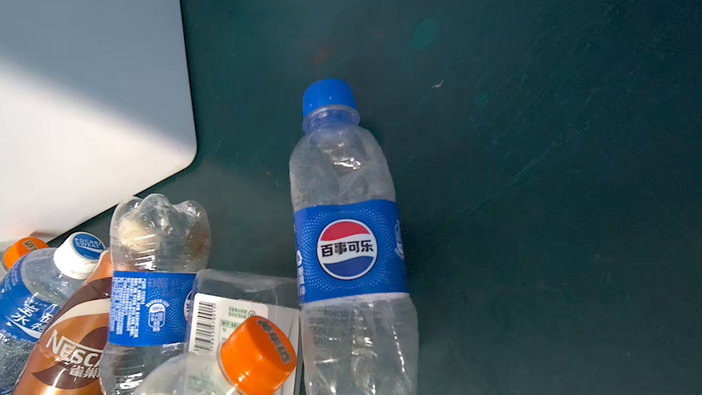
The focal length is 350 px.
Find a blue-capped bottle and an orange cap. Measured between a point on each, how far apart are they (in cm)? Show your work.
Blue-capped bottle: at (358, 308), depth ≈ 15.1 cm
Orange cap: at (257, 350), depth ≈ 14.2 cm
Offset across the image ≈ 4.4 cm
Depth offset = 15.1 - 14.2 = 0.9 cm
Total distance = √(offset across the image² + depth offset²) = √(4.4² + 0.9²) = 4.5 cm
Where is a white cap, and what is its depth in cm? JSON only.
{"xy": [77, 254], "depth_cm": 27.1}
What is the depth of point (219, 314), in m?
0.199
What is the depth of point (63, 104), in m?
0.193
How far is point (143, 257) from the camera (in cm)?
21.7
